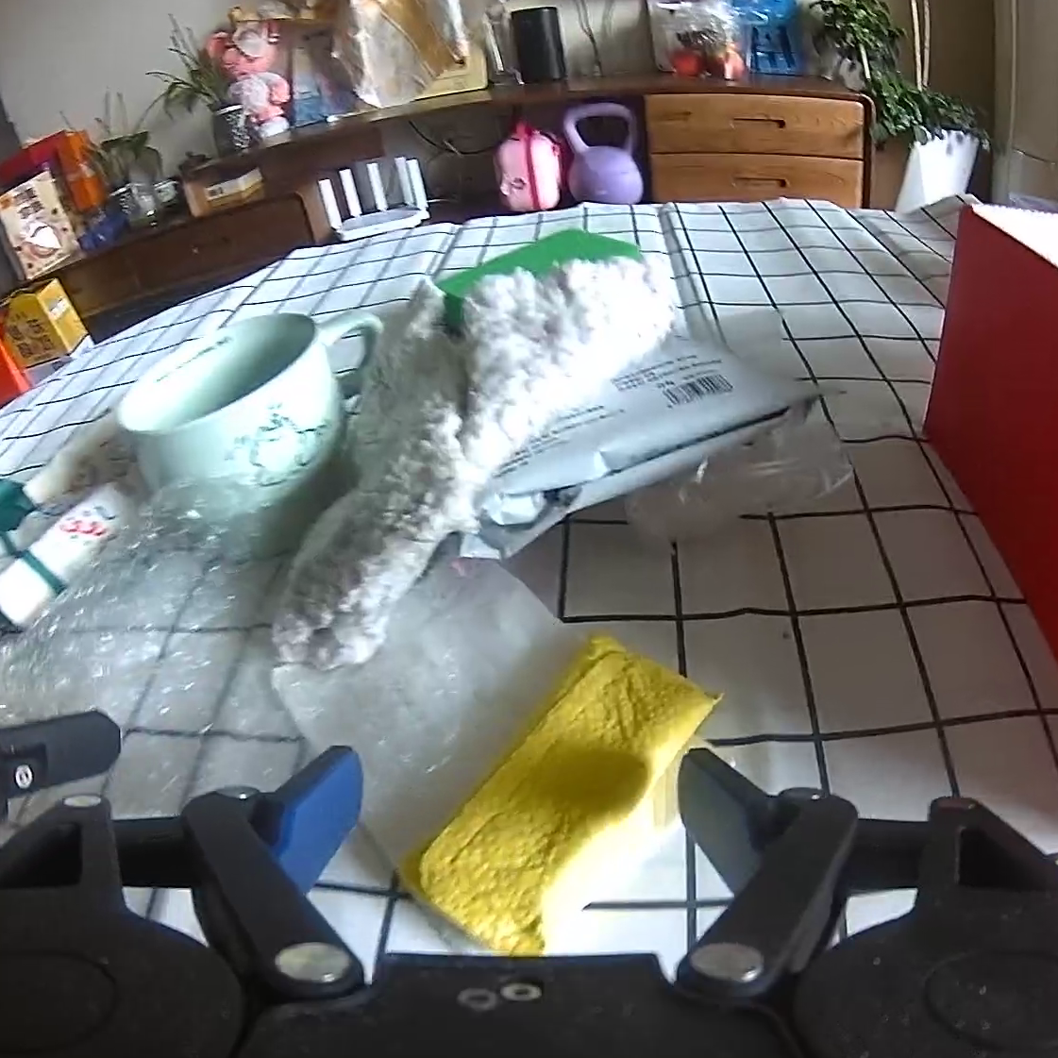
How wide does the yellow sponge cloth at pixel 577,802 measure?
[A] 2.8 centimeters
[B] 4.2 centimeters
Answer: B
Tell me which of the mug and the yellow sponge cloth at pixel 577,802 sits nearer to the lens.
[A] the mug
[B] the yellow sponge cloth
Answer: B
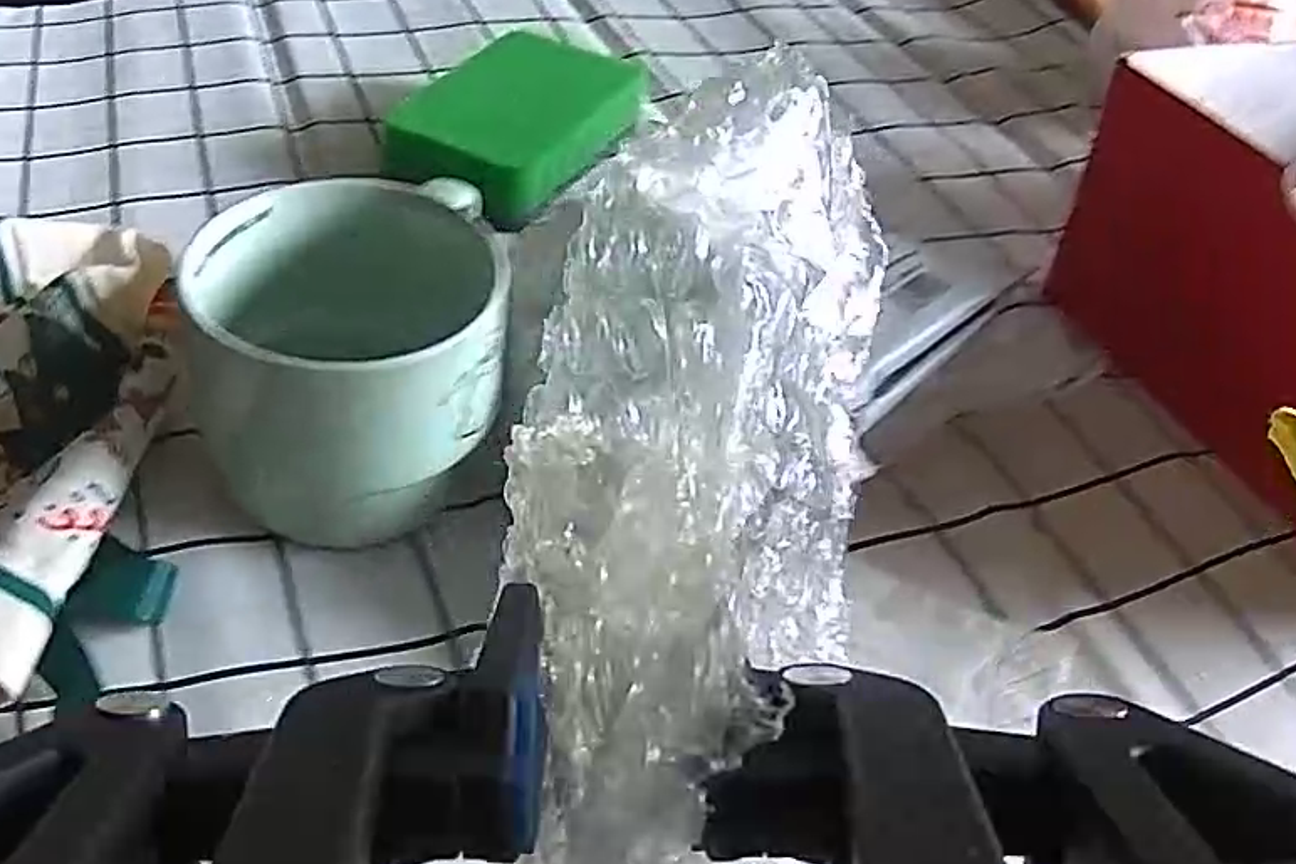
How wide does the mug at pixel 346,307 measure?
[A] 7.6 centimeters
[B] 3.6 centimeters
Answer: A
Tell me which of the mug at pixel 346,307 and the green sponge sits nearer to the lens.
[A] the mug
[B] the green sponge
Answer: A
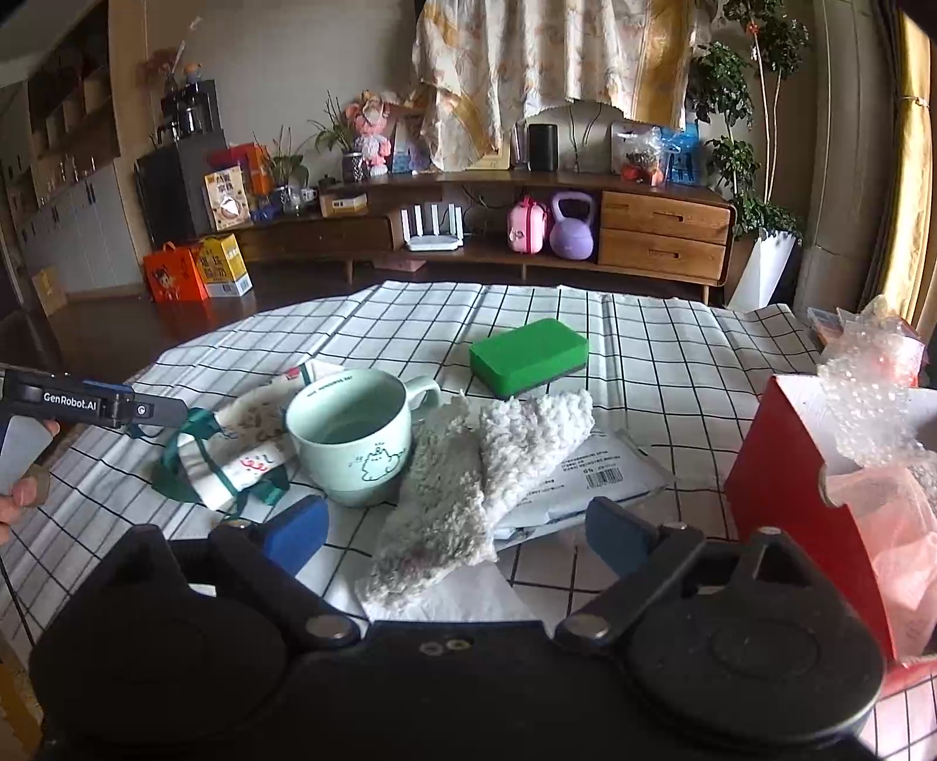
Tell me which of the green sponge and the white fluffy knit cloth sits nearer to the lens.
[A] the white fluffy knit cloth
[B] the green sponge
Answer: A
